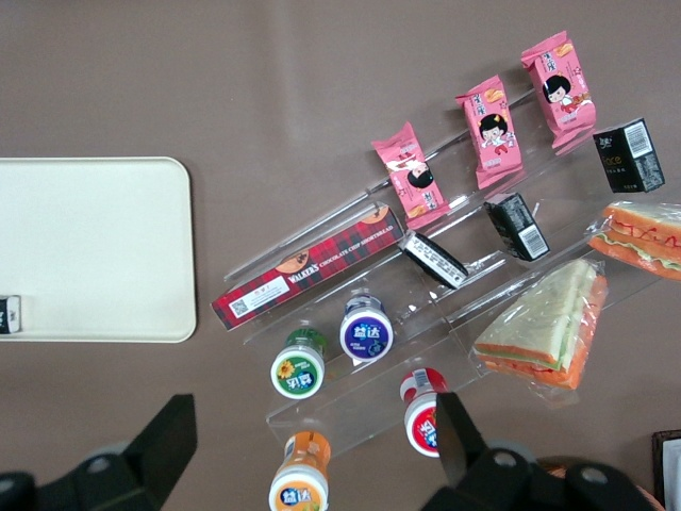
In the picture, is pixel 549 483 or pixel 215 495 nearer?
pixel 549 483

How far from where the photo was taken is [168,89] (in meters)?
0.562

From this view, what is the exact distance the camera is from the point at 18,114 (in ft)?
1.879

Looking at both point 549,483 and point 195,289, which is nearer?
point 549,483

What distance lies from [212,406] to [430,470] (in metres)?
0.343

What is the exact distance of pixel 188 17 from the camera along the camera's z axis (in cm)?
55.0

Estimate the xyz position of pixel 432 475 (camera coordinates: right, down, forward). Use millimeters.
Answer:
(132, 332, 616)

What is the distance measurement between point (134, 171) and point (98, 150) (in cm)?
6.0

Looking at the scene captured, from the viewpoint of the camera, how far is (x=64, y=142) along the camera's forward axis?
1.888ft

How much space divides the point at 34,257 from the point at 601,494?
28.51 inches

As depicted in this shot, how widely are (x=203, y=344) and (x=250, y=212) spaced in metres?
0.208

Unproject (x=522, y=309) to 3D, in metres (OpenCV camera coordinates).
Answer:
(0.174, 0.052, 0.401)

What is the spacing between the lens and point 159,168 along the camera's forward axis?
574 mm

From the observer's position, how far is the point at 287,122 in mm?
562

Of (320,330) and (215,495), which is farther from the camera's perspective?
(215,495)

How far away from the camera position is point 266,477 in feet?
2.051

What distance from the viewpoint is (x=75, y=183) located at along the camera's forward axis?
1.907 ft

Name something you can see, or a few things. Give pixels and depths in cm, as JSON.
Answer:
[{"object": "small bottles", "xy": [314, 448], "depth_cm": 42.6}]
